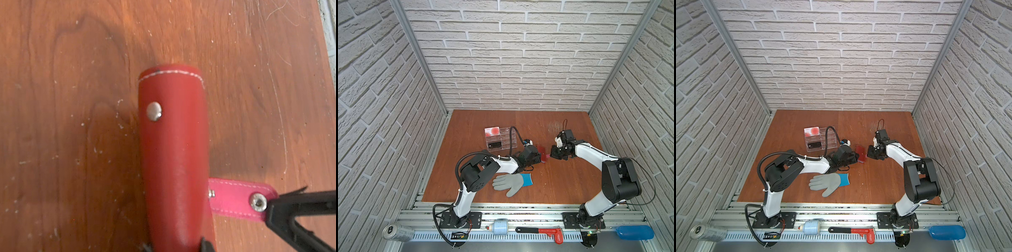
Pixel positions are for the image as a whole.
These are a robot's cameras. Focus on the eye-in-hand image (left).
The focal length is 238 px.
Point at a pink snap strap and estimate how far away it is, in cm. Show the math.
Position in the image: (234, 200)
Opposite edges: (239, 218), (244, 182)
Size in pixels = sqrt((244 - 239)**2 + (218 - 182)**2) = 36 px
Real size ~ 2.1 cm
Distance from the camera = focal length * real size / size in pixels = 238 * 2.1 / 36 = 13.9 cm
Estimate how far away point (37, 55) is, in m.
0.110
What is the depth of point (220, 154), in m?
0.189
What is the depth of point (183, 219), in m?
0.082
